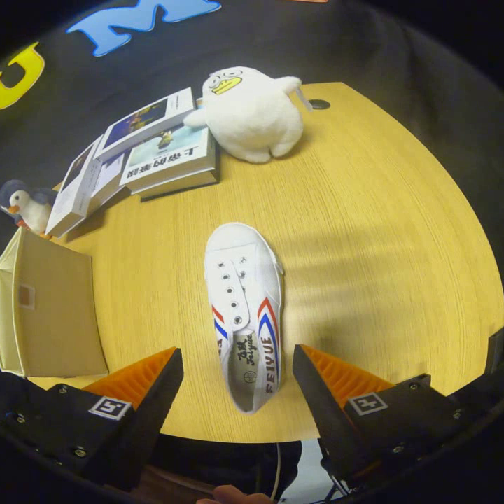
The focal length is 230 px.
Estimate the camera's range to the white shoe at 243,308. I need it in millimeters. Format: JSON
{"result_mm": 240}
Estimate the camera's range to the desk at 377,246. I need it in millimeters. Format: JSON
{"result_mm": 258}
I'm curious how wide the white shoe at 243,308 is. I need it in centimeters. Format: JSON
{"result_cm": 7.5}
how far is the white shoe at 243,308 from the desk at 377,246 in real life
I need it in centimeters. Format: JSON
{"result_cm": 19.2}
